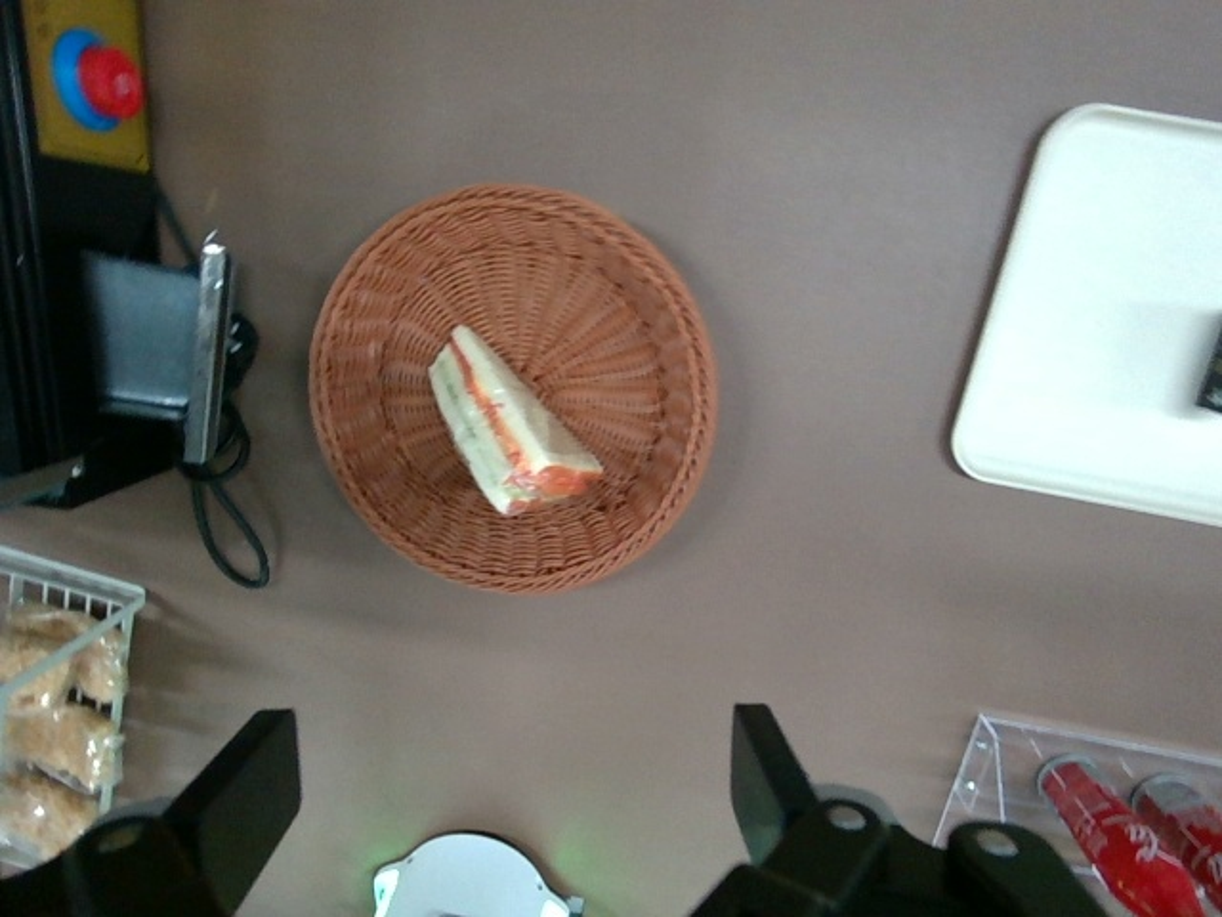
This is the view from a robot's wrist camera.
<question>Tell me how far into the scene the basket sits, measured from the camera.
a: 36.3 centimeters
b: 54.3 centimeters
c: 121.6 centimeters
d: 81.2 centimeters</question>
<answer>b</answer>
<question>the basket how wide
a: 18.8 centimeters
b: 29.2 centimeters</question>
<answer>b</answer>
